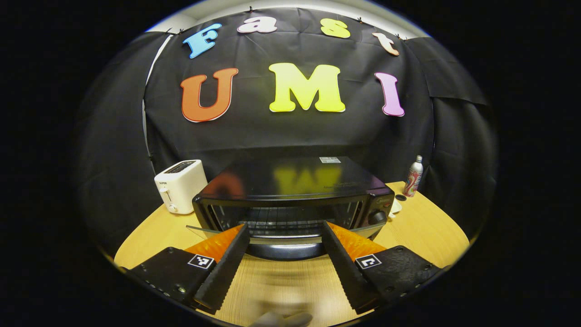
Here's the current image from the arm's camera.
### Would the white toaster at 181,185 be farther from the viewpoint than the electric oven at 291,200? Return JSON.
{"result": true}

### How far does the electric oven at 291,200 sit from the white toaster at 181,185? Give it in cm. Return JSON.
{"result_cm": 36.3}

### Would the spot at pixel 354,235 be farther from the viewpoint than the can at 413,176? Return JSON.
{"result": false}

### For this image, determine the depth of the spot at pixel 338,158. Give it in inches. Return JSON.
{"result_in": 13.7}

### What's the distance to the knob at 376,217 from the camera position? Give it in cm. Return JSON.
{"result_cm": 18.2}

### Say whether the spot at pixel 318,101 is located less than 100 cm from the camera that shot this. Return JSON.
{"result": true}

